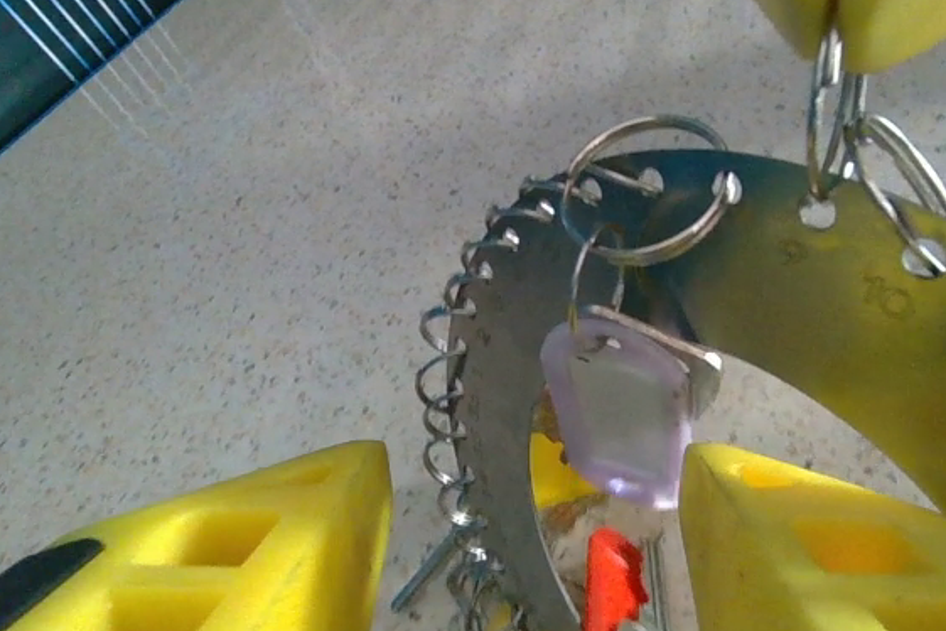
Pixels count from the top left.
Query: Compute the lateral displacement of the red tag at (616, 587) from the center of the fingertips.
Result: 0.017 meters right
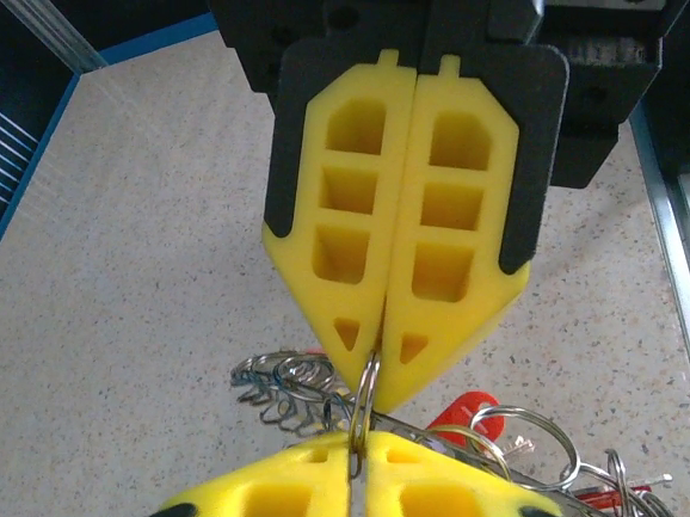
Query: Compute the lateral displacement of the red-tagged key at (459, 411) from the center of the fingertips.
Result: 0.063 meters right
